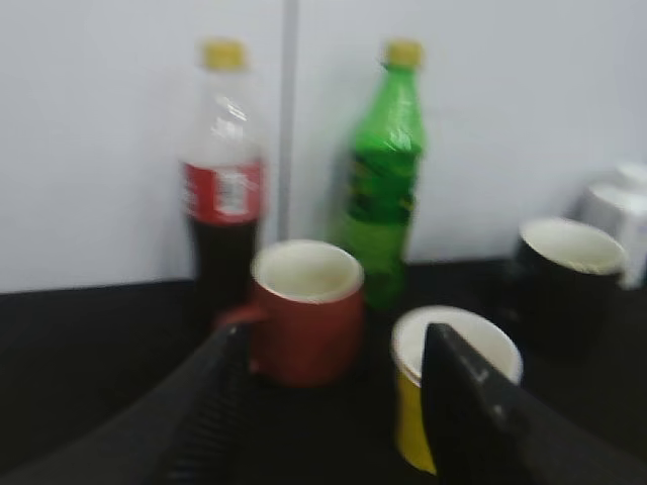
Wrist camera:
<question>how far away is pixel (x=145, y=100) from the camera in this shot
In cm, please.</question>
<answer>The camera is 38.1 centimeters from pixel (x=145, y=100).</answer>
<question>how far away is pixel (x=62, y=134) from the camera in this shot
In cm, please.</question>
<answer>Estimated at 38.1 centimeters.</answer>
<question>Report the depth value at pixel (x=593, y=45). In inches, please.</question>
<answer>Looks like 17.2 inches.</answer>
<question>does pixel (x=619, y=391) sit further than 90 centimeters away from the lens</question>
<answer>nope</answer>
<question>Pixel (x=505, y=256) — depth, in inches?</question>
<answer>Roughly 20.6 inches from the viewpoint.</answer>
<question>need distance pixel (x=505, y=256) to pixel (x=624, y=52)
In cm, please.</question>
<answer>My estimate is 21.6 centimeters.</answer>
